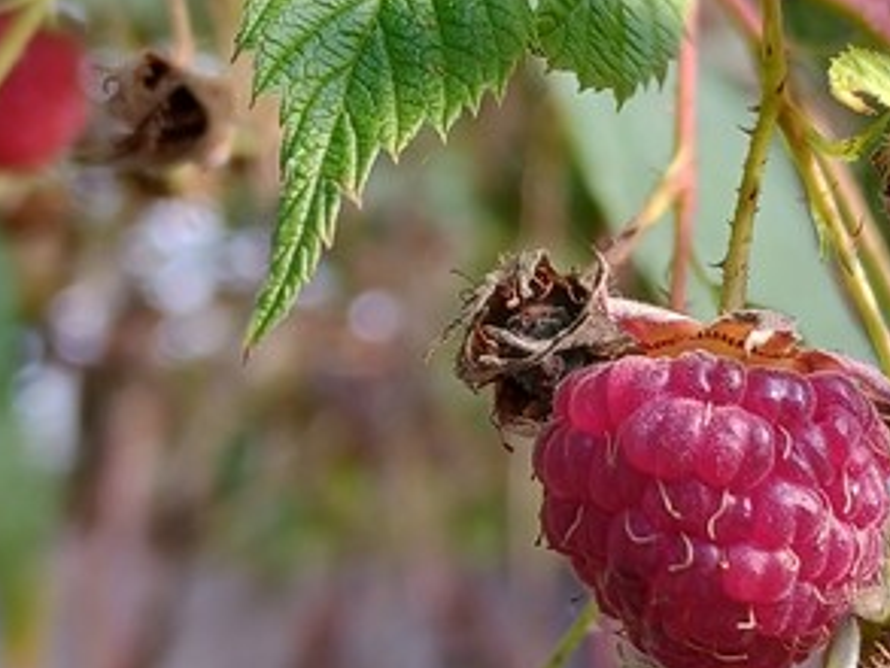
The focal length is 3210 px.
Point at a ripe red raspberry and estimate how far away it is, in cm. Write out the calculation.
Position in the image: (718, 505)
Endpoints: (551, 420), (867, 584)
Size in pixels = √((867 - 551)² + (584 - 420)²) = 356 px
True size ≈ 1.9 cm
Depth = focal length × true size / size in pixels = 3210 × 1.9 / 356 = 17.1 cm
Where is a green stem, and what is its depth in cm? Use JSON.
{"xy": [766, 104], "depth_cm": 18.0}
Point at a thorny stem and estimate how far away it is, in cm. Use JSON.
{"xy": [885, 350], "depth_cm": 17.7}
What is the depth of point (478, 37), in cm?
17.4
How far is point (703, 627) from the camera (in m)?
0.17
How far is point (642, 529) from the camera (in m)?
0.17
